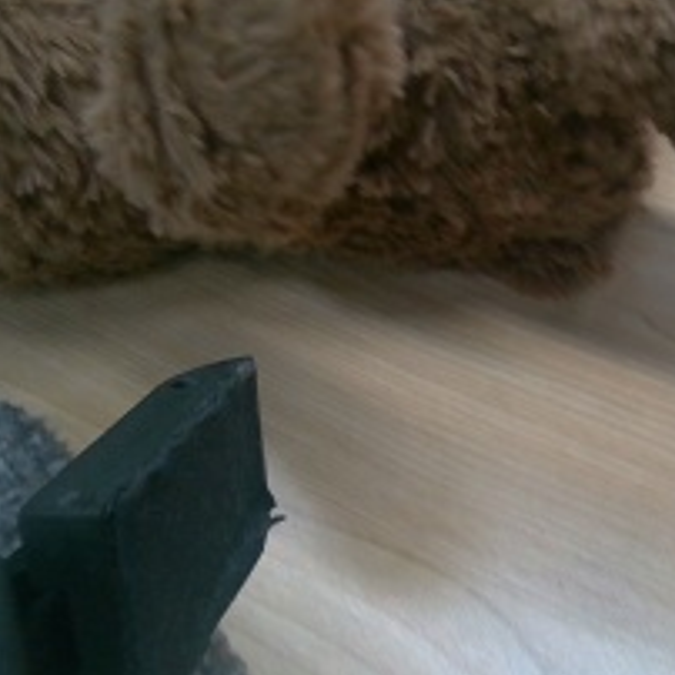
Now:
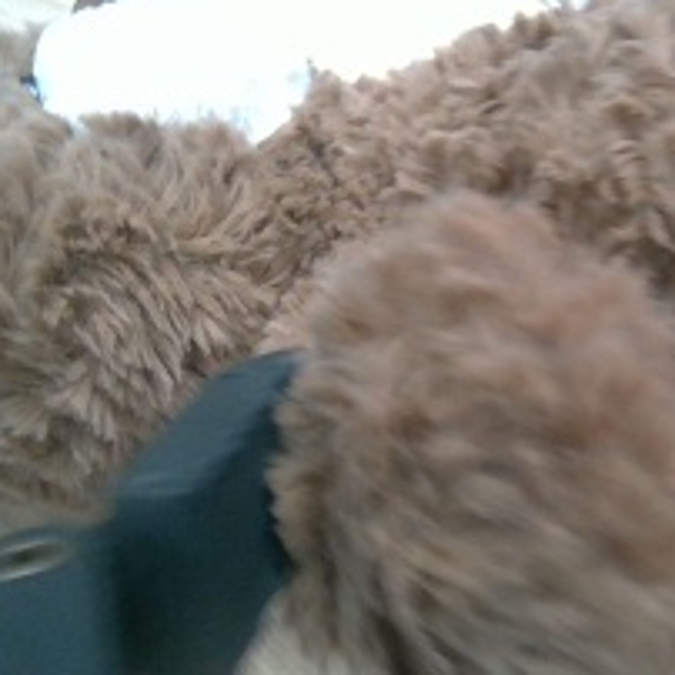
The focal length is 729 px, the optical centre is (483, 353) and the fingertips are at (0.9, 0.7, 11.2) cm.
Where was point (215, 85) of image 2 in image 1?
out of view
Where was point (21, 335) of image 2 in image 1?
out of view
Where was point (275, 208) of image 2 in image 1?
out of view
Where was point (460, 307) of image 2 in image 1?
out of view
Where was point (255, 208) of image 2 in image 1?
out of view
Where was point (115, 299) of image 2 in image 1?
out of view
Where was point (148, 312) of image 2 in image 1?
[12, 42]
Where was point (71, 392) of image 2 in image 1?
out of view
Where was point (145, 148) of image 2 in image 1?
out of view
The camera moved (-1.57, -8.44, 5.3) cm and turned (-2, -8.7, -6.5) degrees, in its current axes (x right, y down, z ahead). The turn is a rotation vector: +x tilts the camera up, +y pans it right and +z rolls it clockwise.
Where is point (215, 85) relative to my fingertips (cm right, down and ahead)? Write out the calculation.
In image 1: out of view, so can't triangulate
Depth ≈ 14.6 cm
Right of the camera = (x − centre x) × depth ÷ focal length = (215 − 483) × 14.6 ÷ 729 = -5.4 cm
Down from the camera = (y − centre y) × depth ÷ focal length = (85 − 353) × 14.6 ÷ 729 = -5.4 cm
From the fingertips = (right, down, depth) − fingertips = (-5.4, -5.4, 14.6) − (0.9, 0.7, 11.2) = (-6.3, -6.1, 3.4) cm
Between the fingers? no
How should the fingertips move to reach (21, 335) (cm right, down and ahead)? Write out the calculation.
In image 1: out of view, so can't triangulate
Depth ≈ 12.7 cm
Right of the camera = (x − centre x) × depth ÷ focal length = (21 − 483) × 12.7 ÷ 729 = -8.0 cm
Down from the camera = (y − centre y) × depth ÷ focal length = (335 − 353) × 12.7 ÷ 729 = -0.3 cm
From the fingertips = (right, down, depth) − fingertips = (-8.0, -0.3, 12.7) − (0.9, 0.7, 11.2) = (-8.9, -1.0, 1.5) cm
Between the fingers? no
